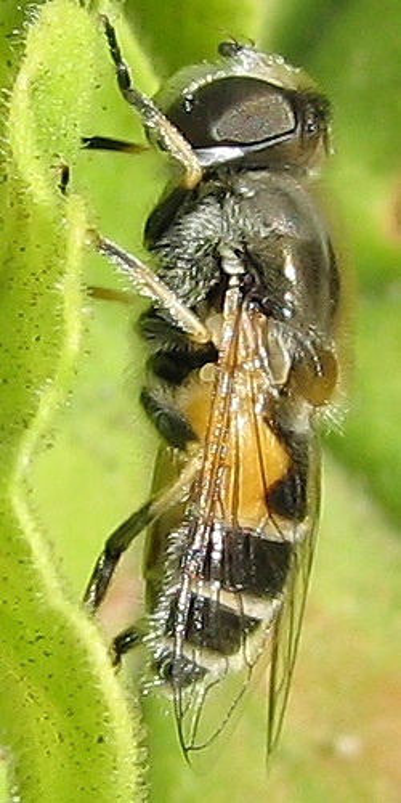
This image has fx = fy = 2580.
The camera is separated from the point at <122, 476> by 2 in.
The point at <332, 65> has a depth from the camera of 2 in.
